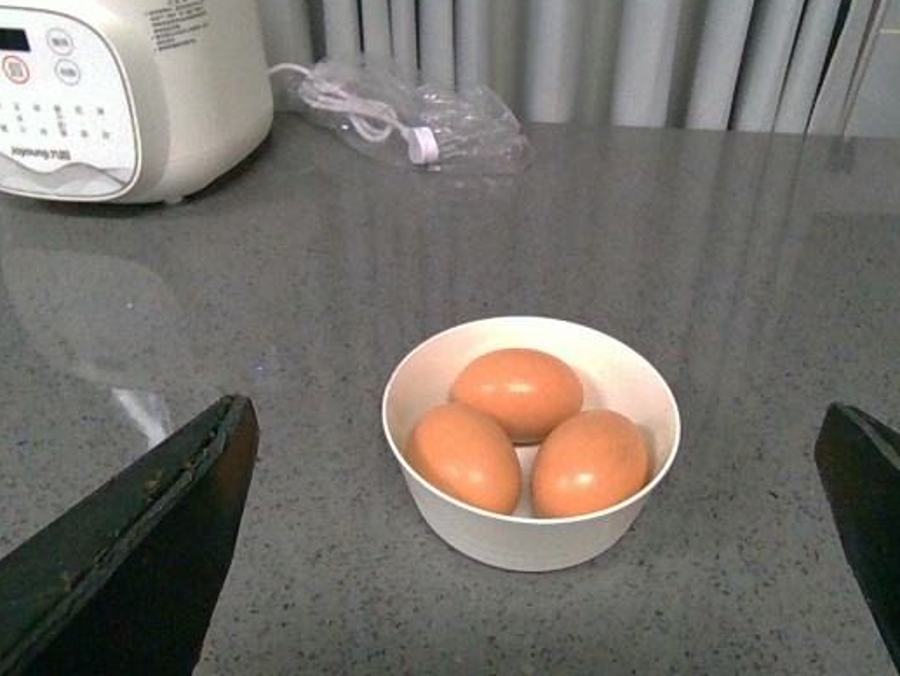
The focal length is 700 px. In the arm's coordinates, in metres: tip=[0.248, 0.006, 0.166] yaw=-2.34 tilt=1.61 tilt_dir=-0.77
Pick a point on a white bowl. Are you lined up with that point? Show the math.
White bowl: at (620, 380)
Spot straight below the gripper: below the picture
Offset right in the picture ≈ 0.057 m
Offset up in the picture ≈ 0.172 m
Picture right, in the arm's axes = (cos(yaw), sin(yaw)) = (cos(-2.34), sin(-2.34)) = (-0.696, -0.718)
Picture up, in the arm's axes = (-sin(yaw), cos(yaw)) = (0.718, -0.696)
Move = offset right · picture right + offset up · picture up = 0.057 · (-0.696, -0.718) + 0.172 · (0.718, -0.696) = (0.084, -0.161) m
Goal = tip + move = (0.248, 0.006) + (0.084, -0.161) = (0.332, -0.155) m
Length of the move = √(0.084² + (-0.161)²) = 0.182 m
Lined up (within 0.02 m)? 0.182 ≥ 0.02, so no
